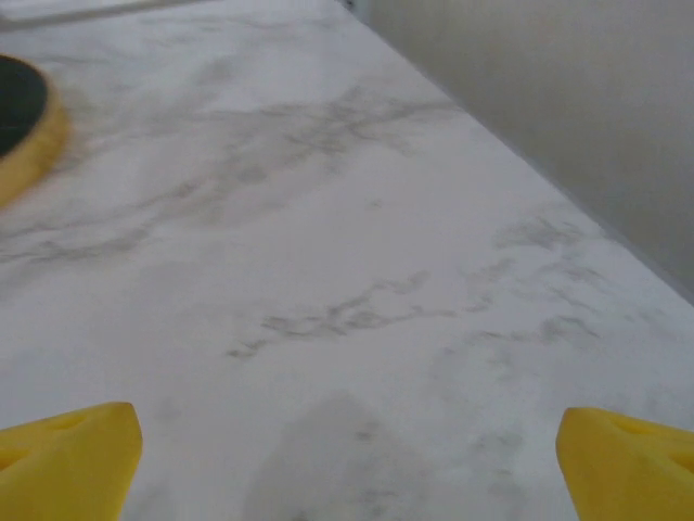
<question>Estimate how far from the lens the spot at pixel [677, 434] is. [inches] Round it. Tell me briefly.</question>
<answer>Maybe 3 inches.</answer>
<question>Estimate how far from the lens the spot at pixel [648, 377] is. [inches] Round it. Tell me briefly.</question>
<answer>Maybe 7 inches.</answer>
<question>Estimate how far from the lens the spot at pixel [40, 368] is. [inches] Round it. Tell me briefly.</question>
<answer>Maybe 7 inches.</answer>
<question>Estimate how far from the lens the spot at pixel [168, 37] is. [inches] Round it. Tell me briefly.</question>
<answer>Maybe 13 inches.</answer>
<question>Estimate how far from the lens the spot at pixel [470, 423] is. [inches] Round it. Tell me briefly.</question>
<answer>Maybe 6 inches.</answer>
